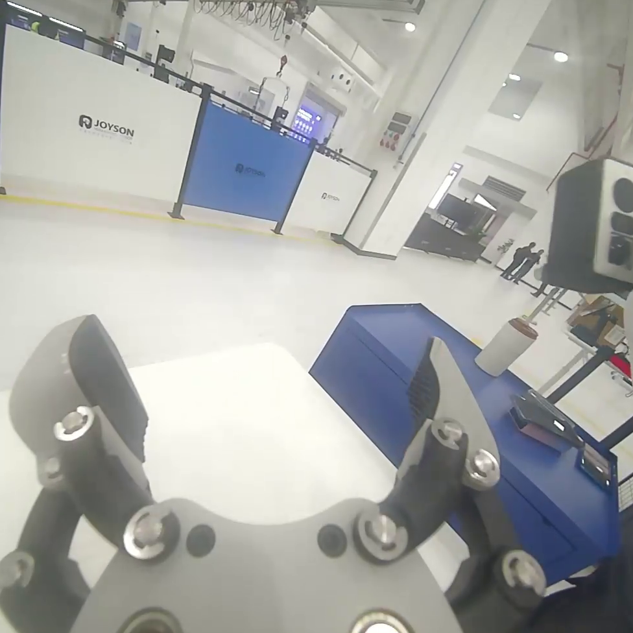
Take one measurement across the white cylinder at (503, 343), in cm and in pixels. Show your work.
True span ≈ 7.7 cm
Opposite edges: (495, 335), (517, 357)
Span in the image = sqrt((517 - 495)^2 + (357 - 335)^2) = 31 px
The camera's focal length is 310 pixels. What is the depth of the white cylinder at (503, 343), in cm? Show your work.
Depth = focal length * true span / span in the image = 310 * 7.7 / 31 = 77.0 cm
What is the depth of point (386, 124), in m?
4.075
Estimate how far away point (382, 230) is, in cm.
455.3
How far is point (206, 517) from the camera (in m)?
0.063
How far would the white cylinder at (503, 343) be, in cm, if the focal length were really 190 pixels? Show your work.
Depth = focal length * true span / span in the image = 190 * 7.7 / 31 = 47.2 cm
